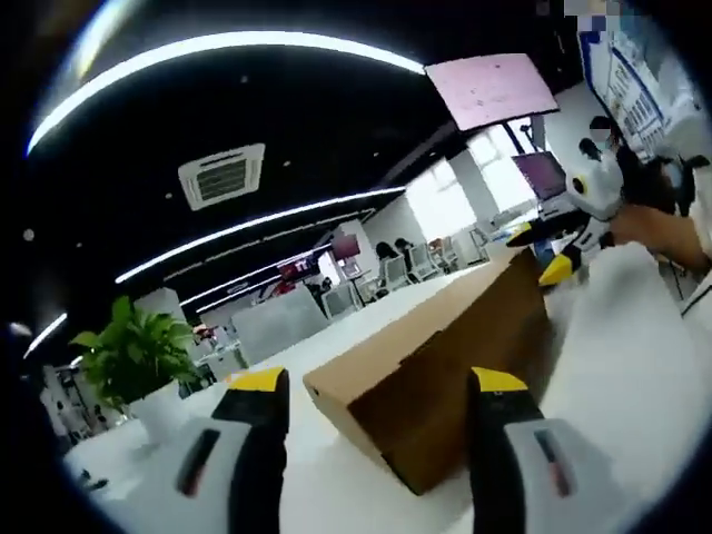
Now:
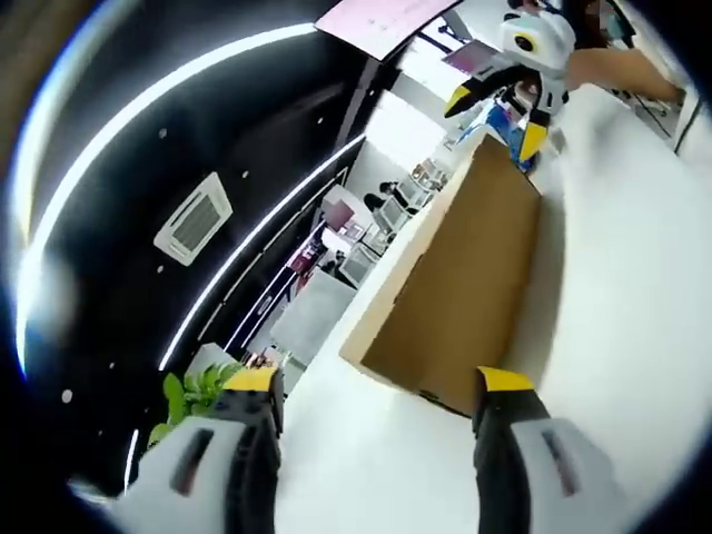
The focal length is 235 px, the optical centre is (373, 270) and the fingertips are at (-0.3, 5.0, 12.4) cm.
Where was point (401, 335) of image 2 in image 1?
[393, 394]
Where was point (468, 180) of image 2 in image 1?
[499, 281]
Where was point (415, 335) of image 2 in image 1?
[404, 399]
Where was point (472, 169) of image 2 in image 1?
[505, 272]
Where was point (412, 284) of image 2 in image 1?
[420, 353]
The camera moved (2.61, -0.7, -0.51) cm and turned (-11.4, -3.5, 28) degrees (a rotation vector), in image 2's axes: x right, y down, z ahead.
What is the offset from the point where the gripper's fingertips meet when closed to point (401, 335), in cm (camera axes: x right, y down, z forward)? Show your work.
Match in image 1: (393, 394)
Lens distortion: too large to triangulate
Estimated depth ≈ 13.3 cm
Right of the camera = (x - centre x) × depth / focal length = (401 - 373) × 13.3 / 235 = 1.6 cm
Down from the camera = (y - centre y) × depth / focal length = (335 - 270) × 13.3 / 235 = 3.7 cm
Offset = (right, down, depth) - fingertips = (1.6, 3.7, 13.3) - (-0.3, 5.0, 12.4) = (1.9, -1.3, 0.9) cm
Between the fingers? maybe
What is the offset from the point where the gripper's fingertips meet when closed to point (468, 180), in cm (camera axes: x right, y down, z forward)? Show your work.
Match in image 1: (499, 281)
Lens distortion: too large to triangulate
Estimated depth ≈ 19.0 cm
Right of the camera ≈ 8.7 cm
Down from the camera ≈ -8.1 cm
Offset = (right, down, depth) - fingertips = (8.7, -8.1, 19.0) - (-0.3, 5.0, 12.4) = (9.0, -13.1, 6.6) cm
Between the fingers? no
